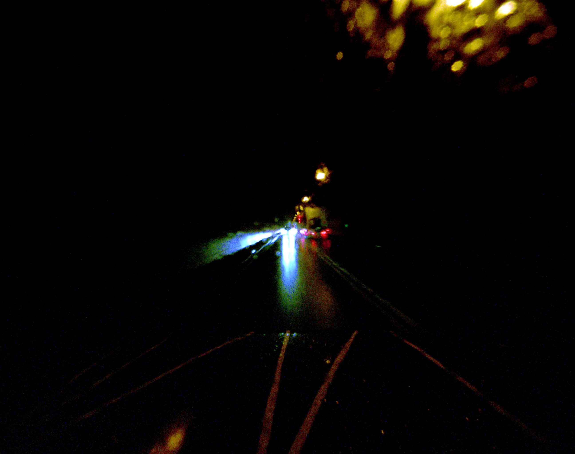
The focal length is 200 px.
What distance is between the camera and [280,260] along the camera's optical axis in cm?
1040

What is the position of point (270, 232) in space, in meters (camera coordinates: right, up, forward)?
(-3.12, -0.62, 35.48)

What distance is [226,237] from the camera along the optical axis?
1146cm

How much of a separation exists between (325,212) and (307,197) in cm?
236

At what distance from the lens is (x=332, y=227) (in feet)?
69.7

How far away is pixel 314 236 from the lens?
21.0 meters

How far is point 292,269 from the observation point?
8125mm

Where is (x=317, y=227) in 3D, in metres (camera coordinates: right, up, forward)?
(2.88, 0.18, 19.98)

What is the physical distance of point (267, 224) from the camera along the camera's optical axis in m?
31.5

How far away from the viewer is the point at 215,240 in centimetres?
969

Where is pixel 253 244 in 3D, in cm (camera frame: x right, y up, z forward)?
(-315, -142, 1826)

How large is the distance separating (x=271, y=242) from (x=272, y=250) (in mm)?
7620

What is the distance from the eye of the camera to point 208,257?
860 centimetres

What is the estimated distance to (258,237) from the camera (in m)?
22.2
